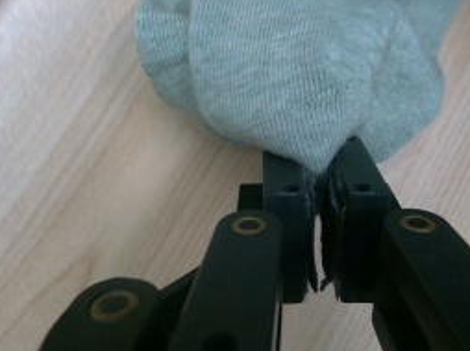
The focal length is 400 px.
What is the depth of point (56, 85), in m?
0.099
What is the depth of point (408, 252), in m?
0.064
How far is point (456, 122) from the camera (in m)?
0.130
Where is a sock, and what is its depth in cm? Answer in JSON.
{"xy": [295, 48], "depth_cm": 7.9}
